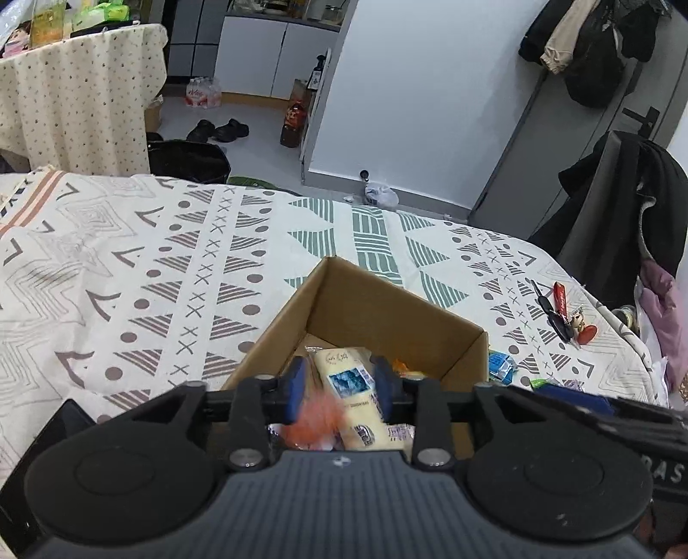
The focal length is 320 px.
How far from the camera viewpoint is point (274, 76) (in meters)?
2.042

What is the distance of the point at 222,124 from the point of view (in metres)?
1.760

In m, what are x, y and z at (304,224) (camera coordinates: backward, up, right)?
(-0.451, 0.089, -0.050)

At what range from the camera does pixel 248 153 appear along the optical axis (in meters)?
1.554

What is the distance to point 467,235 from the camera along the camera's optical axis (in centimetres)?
54.9

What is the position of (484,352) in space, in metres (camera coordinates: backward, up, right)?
(-0.236, -0.053, 0.117)

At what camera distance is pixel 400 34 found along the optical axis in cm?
97.6

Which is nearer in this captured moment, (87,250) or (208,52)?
(87,250)

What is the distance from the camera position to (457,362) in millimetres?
280

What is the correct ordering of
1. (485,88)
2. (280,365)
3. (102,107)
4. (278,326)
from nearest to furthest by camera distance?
(278,326) → (280,365) → (102,107) → (485,88)

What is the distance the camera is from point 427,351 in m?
0.283

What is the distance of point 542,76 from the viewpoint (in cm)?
105.3

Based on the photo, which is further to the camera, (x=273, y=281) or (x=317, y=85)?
(x=317, y=85)

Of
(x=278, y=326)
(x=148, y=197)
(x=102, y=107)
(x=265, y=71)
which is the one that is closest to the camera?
(x=278, y=326)

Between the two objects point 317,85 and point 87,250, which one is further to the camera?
point 317,85

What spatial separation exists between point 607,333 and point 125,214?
0.808 m

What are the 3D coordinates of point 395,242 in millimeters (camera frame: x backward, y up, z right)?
(-479, 68, 85)

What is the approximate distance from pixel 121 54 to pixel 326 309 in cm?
69.8

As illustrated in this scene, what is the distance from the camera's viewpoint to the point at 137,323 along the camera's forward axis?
0.276 meters

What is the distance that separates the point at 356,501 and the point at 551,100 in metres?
1.645

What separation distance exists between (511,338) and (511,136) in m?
1.400

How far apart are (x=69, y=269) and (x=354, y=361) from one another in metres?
0.341

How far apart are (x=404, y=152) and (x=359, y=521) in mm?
1535
